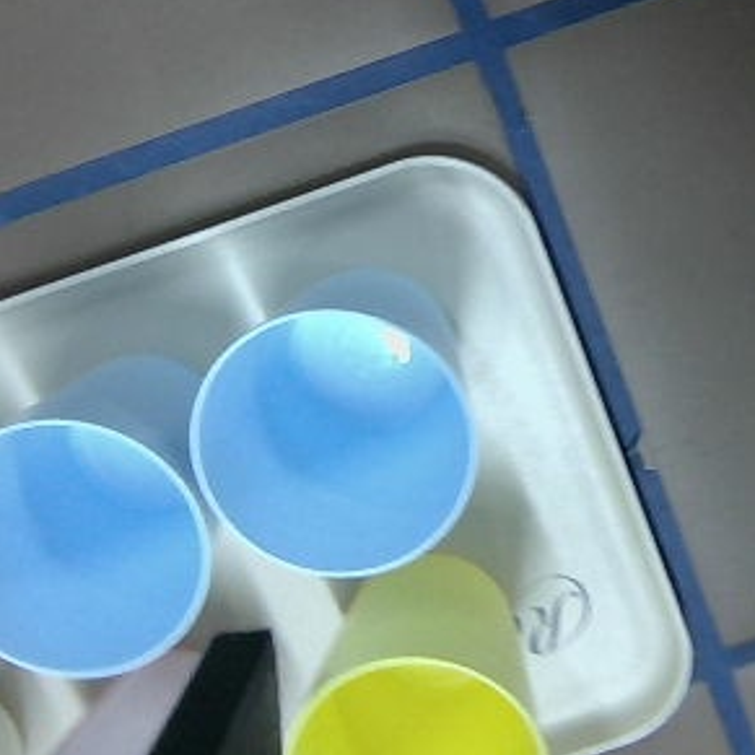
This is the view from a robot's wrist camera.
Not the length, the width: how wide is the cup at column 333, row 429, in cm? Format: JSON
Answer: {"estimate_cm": 8.6}
